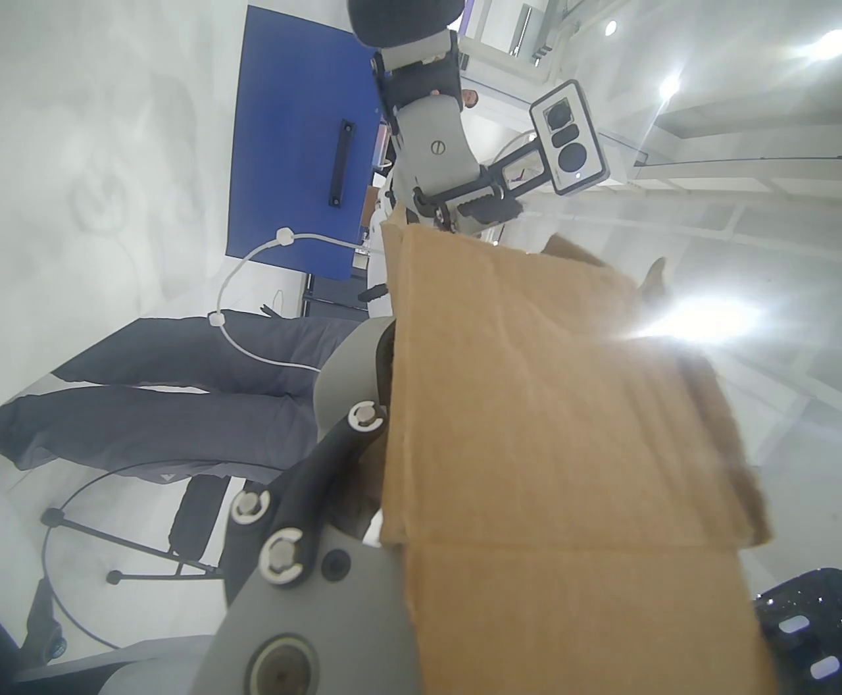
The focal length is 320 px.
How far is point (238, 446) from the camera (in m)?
0.757
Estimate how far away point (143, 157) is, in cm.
26.1
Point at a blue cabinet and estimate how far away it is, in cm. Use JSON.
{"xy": [290, 130], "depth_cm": 51.5}
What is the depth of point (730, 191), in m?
4.110
